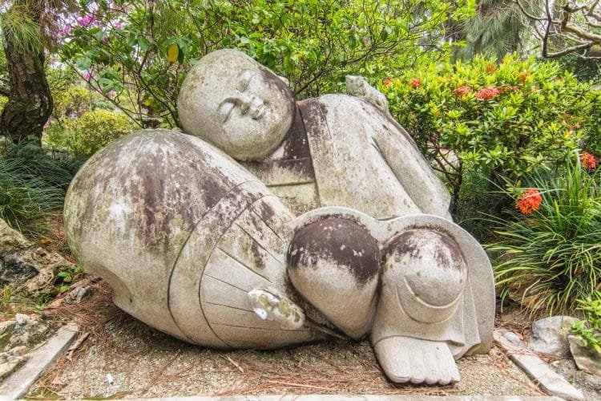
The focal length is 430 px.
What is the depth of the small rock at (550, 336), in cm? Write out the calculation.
Opposite edges: (532, 322), (576, 322)
Real span ≈ 26.3 cm
Apparent span = 576 − 532 = 44 px
Depth = focal length × real span / apparent span = 430 × 26.3 / 44 = 257.0 cm
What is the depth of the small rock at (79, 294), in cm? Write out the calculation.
Opposite edges: (64, 302), (93, 287)
Real span ≈ 22.5 cm
Apparent span = √((93 − 64)² + (302 − 287)²) = 33 px
Depth = focal length × real span / apparent span = 430 × 22.5 / 33 = 293.2 cm
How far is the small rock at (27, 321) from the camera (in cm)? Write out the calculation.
Opposite edges: (15, 321), (36, 318)
Real span ≈ 12.0 cm
Apparent span = √((36 − 15)² + (321 − 318)²) = 21 px
Depth = focal length × real span / apparent span = 430 × 12.0 / 21 = 245.7 cm
